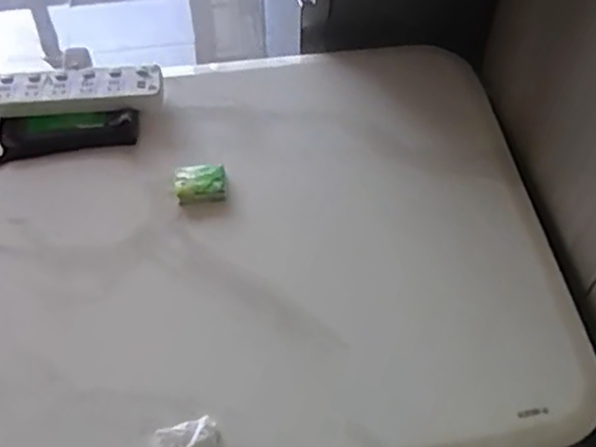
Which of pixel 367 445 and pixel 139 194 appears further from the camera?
pixel 139 194

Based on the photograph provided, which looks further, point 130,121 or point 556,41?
point 130,121

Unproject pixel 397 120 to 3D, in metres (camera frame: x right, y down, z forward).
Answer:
(0.153, -0.158, 1.081)

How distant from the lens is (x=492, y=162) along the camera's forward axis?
102.9cm

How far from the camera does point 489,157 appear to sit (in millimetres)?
1036

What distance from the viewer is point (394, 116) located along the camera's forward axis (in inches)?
42.77

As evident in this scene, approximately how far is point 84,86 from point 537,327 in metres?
0.755

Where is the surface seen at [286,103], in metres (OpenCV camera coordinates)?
(-0.018, -0.188, 1.102)

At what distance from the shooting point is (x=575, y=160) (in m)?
0.996

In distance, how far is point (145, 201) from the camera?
1.034m

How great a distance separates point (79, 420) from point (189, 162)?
1.308ft

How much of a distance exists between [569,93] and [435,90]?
0.771ft

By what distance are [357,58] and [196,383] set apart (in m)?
0.622

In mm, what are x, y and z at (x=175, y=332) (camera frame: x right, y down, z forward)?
(-157, 140, 906)

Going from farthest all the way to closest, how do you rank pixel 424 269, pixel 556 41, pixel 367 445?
pixel 424 269, pixel 556 41, pixel 367 445

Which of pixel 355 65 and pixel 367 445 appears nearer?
pixel 367 445

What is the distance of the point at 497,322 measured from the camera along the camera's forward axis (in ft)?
3.126

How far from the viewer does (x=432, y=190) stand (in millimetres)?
1012

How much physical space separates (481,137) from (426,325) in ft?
0.985

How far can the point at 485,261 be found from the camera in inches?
38.70

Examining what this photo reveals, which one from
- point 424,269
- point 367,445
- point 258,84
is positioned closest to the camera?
point 367,445

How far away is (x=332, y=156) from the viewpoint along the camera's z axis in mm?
1048

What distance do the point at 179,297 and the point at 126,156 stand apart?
0.869ft
